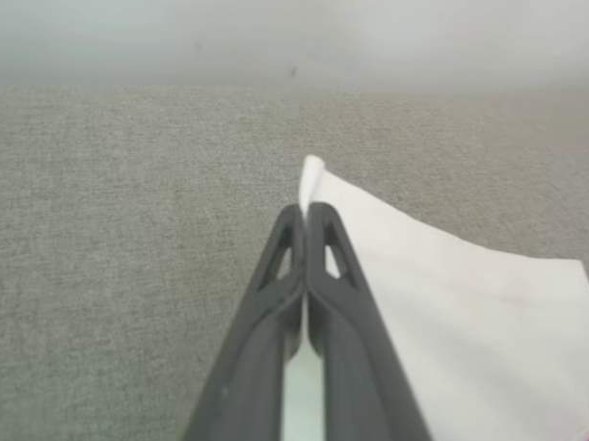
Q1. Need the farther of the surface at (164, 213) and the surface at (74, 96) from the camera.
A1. surface at (74, 96)

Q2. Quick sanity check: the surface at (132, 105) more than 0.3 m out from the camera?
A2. No

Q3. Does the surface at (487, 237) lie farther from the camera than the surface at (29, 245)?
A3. Yes

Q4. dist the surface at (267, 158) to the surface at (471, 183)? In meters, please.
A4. 0.119

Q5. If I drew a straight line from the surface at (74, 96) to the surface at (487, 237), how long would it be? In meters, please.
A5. 0.211

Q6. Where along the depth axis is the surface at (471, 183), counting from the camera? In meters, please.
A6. 0.261

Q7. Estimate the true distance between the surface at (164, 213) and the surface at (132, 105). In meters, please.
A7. 0.071

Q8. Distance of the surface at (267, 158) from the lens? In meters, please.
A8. 0.225

